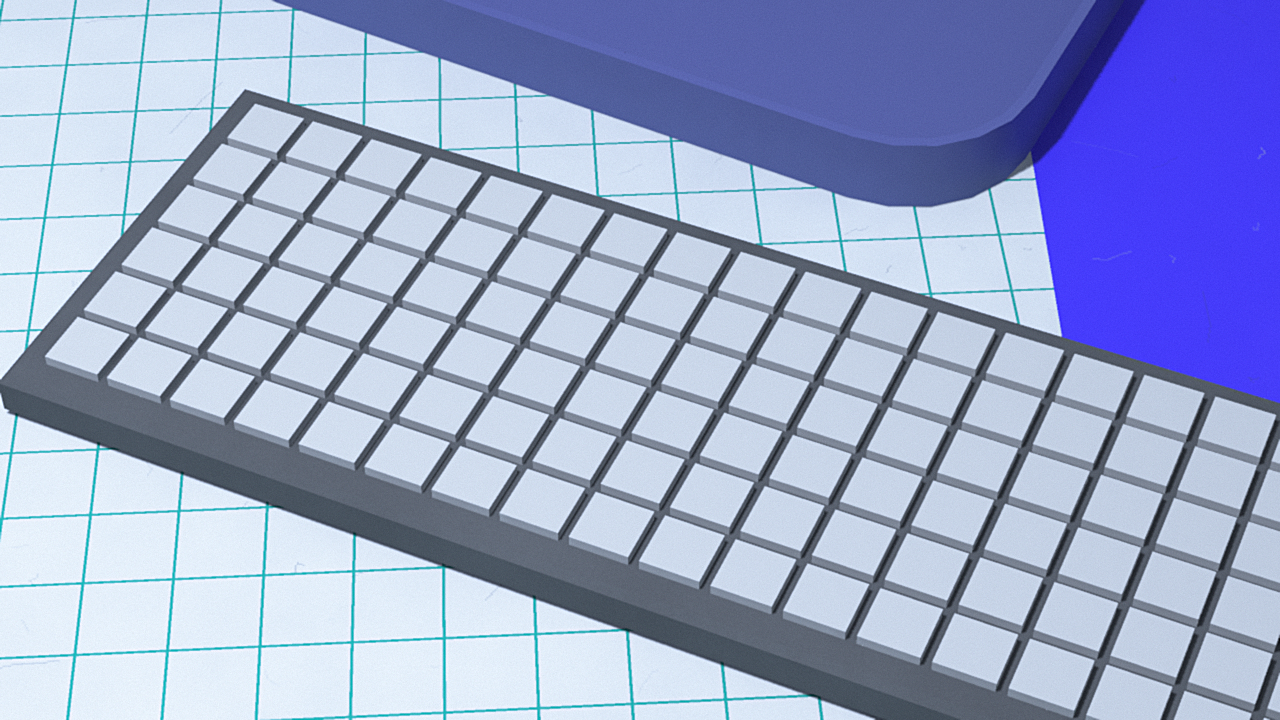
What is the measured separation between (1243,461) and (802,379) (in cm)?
11.5

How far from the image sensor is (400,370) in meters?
0.699

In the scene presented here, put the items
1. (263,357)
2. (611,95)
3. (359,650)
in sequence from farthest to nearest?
(611,95) > (263,357) > (359,650)

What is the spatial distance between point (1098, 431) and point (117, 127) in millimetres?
305

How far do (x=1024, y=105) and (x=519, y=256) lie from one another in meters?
0.153

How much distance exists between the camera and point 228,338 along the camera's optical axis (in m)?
0.707

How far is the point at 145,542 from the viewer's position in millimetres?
681

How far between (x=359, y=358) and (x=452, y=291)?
3.3cm

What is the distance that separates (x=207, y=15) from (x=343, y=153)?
99 mm

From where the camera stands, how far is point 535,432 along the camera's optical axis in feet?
2.242

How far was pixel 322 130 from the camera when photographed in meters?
0.764

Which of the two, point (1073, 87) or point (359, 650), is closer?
point (359, 650)

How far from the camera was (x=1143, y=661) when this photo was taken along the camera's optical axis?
63.2cm

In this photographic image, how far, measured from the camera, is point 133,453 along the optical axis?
0.698 metres

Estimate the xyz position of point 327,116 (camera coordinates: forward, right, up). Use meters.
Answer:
(0.773, -0.090, 0.070)

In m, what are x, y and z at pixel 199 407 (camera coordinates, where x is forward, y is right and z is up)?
(0.690, -0.114, -0.012)

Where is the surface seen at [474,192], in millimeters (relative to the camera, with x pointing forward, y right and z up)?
(751, -47, 47)

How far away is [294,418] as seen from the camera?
0.687 m

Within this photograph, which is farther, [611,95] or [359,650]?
[611,95]

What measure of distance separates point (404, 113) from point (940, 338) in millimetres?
187

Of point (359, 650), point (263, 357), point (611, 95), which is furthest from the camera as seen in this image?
point (611, 95)

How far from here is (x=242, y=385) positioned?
695 millimetres

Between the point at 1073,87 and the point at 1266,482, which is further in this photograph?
the point at 1073,87
